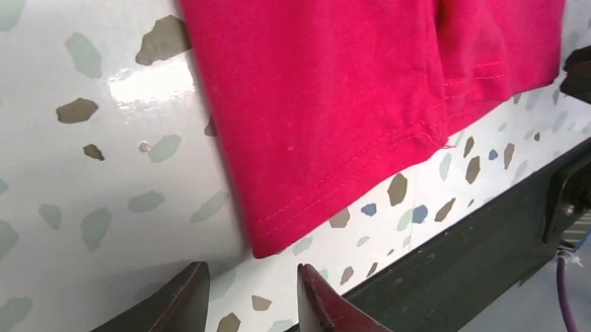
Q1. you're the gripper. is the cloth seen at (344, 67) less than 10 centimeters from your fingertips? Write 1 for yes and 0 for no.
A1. 1

